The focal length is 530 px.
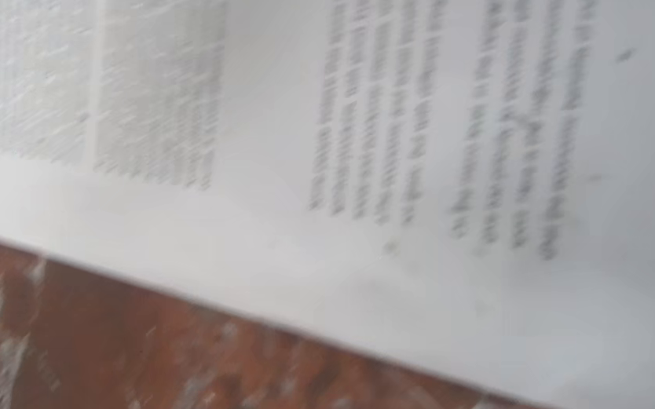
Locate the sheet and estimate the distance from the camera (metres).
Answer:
(311, 35), 0.152 metres

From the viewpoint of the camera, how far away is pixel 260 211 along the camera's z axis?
0.527ft

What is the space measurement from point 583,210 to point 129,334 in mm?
141

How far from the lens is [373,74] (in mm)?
147

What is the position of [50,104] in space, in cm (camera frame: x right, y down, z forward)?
(-10.5, -3.5, 18.5)

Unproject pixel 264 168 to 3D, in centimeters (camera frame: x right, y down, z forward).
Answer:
(-2.0, -1.0, 15.9)

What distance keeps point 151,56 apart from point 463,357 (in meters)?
0.126

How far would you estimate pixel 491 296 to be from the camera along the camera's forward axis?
0.143 metres

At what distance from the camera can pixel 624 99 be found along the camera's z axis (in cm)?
13.2

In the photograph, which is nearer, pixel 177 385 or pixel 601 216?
pixel 601 216

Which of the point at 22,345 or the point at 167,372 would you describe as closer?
the point at 167,372

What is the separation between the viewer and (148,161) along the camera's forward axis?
17.2cm

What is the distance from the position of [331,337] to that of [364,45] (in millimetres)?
77

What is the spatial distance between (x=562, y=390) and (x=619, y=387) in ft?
0.037

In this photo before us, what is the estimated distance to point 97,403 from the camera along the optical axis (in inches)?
7.33

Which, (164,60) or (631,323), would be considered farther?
(164,60)

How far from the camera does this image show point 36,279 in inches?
7.58

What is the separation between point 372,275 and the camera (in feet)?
0.498
